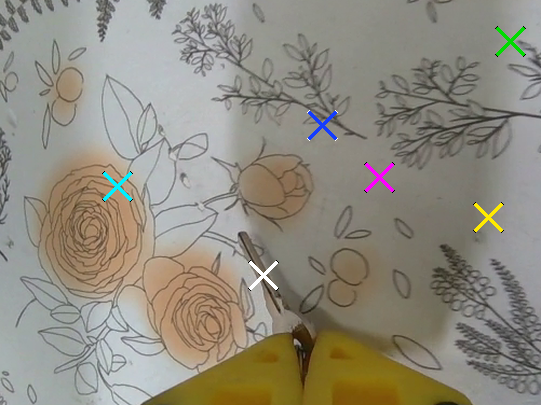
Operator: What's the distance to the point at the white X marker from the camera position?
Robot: Maybe 10.1cm.
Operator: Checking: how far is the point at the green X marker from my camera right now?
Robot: Approximately 8.3cm.
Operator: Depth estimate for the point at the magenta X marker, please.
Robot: Roughly 9.3cm.
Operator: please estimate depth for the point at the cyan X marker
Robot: About 12.0cm.
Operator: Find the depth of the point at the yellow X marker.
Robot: The depth is 8.4cm.
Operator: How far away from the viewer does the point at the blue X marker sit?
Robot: The depth is 9.8cm.
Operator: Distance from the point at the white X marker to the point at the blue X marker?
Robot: Approximately 3.8cm.
